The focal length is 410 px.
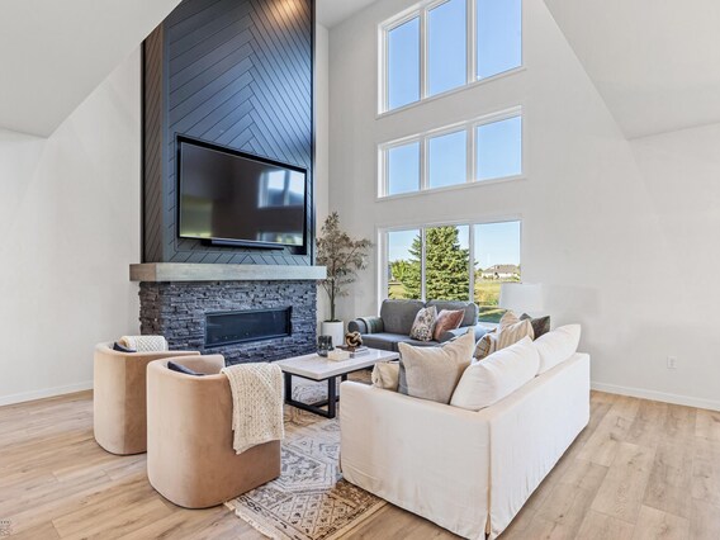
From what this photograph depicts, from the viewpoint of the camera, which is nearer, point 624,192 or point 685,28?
point 685,28

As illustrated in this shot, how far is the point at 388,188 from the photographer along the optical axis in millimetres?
6715

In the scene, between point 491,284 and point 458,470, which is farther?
point 491,284

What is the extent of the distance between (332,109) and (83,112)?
13.6 feet

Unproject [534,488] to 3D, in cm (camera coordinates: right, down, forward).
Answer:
(97, 122, 234)

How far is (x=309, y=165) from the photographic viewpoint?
6.25 m

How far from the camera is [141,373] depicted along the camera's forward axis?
2811mm

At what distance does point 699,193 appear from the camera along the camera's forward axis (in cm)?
408

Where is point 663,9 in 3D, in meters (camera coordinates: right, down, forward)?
(1.66, -1.42, 2.32)

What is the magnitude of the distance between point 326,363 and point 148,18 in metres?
2.84

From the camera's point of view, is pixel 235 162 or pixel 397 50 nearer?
pixel 235 162

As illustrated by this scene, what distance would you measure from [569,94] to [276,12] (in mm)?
4080

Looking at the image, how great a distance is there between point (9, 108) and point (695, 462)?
5.89 m

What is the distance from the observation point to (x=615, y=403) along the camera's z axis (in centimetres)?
414

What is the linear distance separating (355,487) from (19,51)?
342 centimetres

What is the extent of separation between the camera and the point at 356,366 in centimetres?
362

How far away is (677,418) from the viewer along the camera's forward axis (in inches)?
147

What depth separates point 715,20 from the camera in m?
2.37

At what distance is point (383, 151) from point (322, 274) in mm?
2287

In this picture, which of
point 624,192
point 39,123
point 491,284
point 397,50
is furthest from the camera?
point 397,50

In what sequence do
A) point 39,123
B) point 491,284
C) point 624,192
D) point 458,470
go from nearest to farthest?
point 458,470, point 39,123, point 624,192, point 491,284

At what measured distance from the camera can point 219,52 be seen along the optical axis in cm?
507

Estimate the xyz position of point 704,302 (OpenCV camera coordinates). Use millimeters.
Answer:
(3268, 309, 4055)
